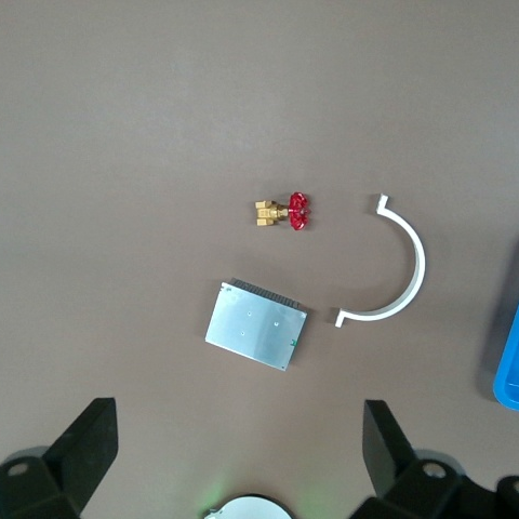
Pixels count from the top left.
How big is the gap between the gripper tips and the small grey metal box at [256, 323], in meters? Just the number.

0.448

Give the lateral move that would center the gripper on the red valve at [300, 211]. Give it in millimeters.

right by 55

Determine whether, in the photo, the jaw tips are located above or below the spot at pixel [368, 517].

above

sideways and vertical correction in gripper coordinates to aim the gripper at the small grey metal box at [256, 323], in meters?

left by 0.004, down by 0.064

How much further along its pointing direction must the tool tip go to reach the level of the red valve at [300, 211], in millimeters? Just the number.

410

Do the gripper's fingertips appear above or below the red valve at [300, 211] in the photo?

below

